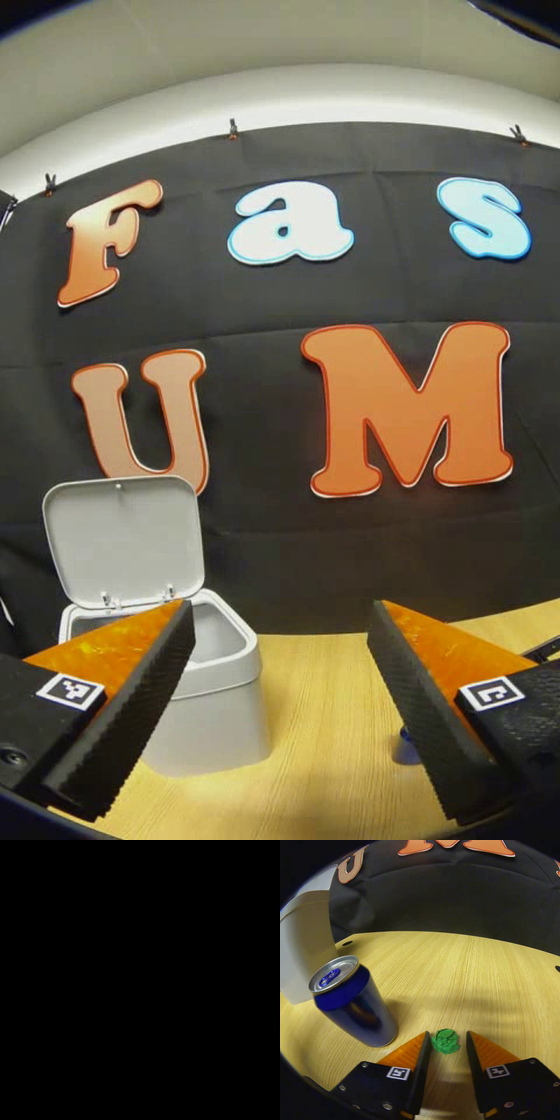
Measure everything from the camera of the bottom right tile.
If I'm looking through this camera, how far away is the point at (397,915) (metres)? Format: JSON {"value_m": 0.425}
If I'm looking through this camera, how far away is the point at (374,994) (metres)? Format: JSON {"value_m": 0.109}
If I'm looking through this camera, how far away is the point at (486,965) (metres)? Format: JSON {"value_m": 0.244}
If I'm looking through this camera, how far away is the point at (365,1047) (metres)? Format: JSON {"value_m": 0.137}
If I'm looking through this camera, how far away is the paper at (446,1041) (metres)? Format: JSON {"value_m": 0.118}
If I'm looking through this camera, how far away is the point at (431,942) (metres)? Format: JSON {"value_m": 0.360}
